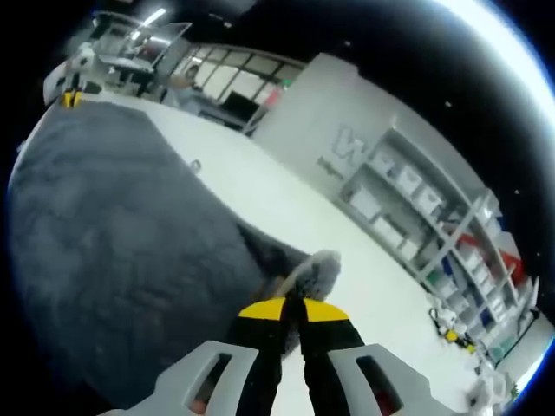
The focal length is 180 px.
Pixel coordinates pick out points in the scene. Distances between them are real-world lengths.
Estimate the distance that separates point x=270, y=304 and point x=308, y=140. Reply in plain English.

Straight line: 9 ft.

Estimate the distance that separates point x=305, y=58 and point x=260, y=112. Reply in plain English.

Straight line: 6 ft.

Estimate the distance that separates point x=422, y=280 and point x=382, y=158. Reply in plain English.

Straight line: 5 ft.

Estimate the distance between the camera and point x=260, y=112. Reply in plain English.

Close to 8 ft.

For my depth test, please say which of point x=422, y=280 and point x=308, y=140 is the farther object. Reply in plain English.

I'd go with point x=308, y=140.

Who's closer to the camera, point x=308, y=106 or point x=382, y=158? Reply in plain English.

Point x=382, y=158.

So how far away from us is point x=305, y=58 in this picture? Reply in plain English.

Close to 9 ft.

